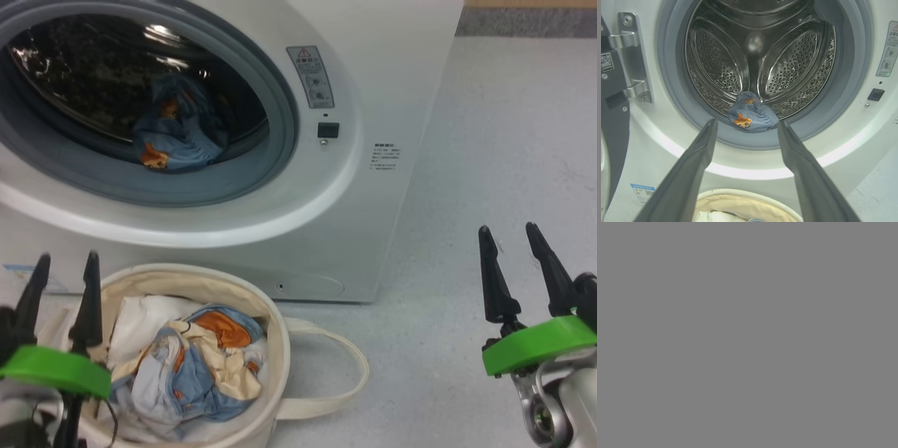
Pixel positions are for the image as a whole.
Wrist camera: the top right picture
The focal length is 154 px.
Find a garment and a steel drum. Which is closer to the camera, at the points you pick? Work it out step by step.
Garment: pixel (750, 112), depth ≈ 37.0 cm
Steel drum: pixel (755, 52), depth ≈ 58.4 cm
Depths: 37.0 < 58.4
Answer: garment
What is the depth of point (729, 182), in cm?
36.8
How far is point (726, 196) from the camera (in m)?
0.356
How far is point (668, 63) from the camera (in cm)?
23.8
